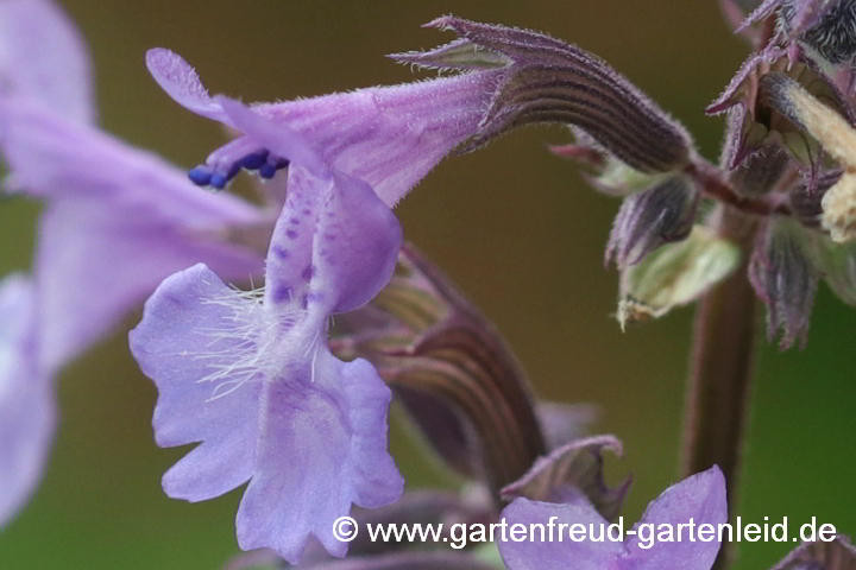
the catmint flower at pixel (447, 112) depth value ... 56 millimeters
